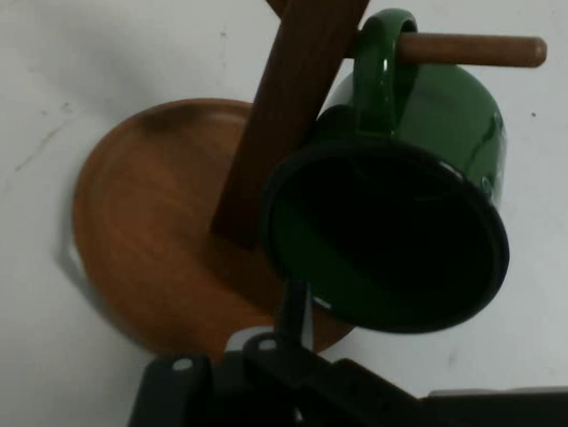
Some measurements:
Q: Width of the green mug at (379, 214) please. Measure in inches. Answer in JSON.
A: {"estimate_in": 3.1}
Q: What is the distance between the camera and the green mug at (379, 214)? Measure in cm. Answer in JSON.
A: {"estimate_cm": 28.2}
